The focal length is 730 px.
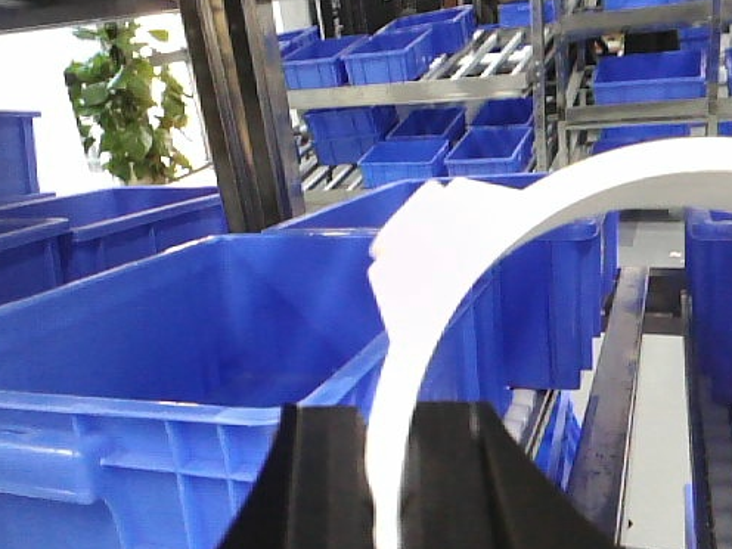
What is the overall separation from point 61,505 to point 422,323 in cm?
31.1

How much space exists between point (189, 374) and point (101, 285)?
0.15m

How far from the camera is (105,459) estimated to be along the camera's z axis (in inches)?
13.49

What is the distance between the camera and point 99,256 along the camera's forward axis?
2.982ft

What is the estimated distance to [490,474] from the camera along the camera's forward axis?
9.6cm

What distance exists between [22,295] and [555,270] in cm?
57.1

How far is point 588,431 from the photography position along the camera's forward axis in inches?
23.10

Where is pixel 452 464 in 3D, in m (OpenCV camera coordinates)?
(0.012, 0.026, 0.101)

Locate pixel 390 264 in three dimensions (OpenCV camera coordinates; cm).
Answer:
(0.5, -0.2, 16.5)

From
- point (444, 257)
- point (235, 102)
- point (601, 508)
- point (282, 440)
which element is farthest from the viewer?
point (235, 102)

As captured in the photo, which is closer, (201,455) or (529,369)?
(201,455)

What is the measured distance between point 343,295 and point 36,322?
0.29m

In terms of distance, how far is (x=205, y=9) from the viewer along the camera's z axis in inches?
37.43

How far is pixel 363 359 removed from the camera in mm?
375

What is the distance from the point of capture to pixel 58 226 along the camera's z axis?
84.6 centimetres

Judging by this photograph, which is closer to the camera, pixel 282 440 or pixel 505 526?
pixel 505 526

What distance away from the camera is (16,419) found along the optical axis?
14.12 inches
